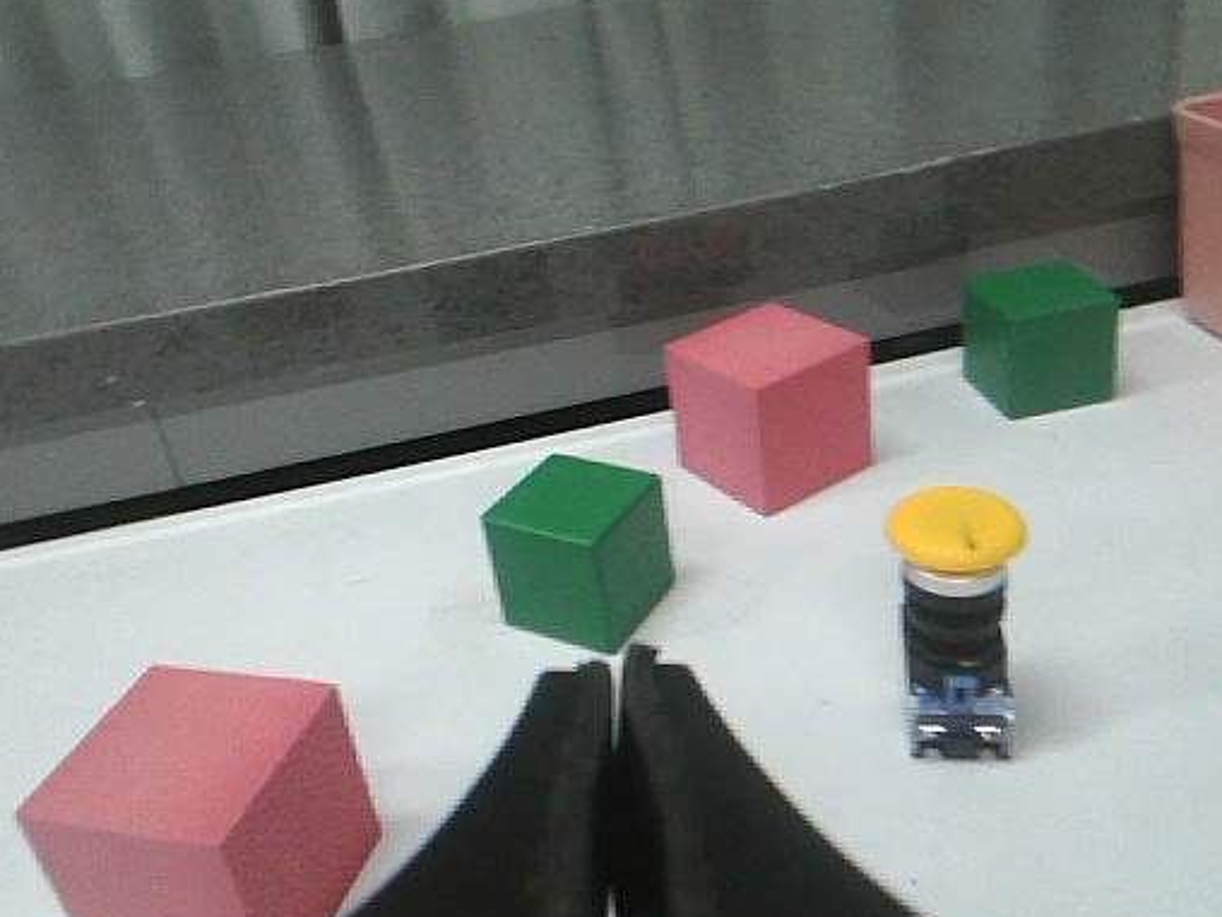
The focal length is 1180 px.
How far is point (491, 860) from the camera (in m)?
0.08
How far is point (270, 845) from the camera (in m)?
0.30
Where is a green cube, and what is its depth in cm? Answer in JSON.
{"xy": [576, 535], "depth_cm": 39.8}
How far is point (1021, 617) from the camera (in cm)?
40.8
